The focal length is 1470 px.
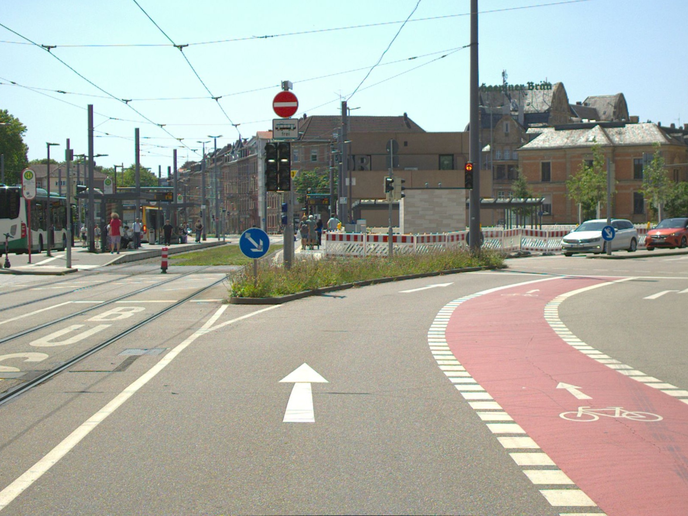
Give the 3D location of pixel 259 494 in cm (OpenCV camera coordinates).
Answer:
(-50, 139, 876)

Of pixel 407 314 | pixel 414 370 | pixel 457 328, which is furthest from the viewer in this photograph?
pixel 407 314

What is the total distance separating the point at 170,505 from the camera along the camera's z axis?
8.34 m

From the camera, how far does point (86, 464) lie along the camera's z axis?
982cm

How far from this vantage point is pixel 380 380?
1500 cm

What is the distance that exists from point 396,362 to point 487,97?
2937cm

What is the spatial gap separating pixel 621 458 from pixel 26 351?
10001 millimetres

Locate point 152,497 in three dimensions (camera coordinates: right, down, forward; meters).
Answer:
(-1.12, 1.39, 8.63)

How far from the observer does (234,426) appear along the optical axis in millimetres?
11631

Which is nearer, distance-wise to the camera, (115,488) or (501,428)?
(115,488)

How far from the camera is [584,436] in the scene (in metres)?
11.1

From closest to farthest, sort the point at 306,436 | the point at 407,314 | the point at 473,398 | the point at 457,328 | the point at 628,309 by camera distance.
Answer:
the point at 306,436
the point at 473,398
the point at 457,328
the point at 407,314
the point at 628,309

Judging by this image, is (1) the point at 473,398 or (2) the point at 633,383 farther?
(2) the point at 633,383

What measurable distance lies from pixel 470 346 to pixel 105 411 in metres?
8.00

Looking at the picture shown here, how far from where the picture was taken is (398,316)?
82.3 ft

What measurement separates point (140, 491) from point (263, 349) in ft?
31.9

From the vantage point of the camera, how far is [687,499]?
28.2 feet

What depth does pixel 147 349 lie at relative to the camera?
1834 centimetres

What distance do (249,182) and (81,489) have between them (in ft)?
64.6

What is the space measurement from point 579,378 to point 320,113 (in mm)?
17930

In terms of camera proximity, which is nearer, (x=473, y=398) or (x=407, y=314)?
(x=473, y=398)

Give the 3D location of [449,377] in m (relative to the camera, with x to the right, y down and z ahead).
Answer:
(1.10, 1.24, 15.36)

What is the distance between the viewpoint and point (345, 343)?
64.9 ft
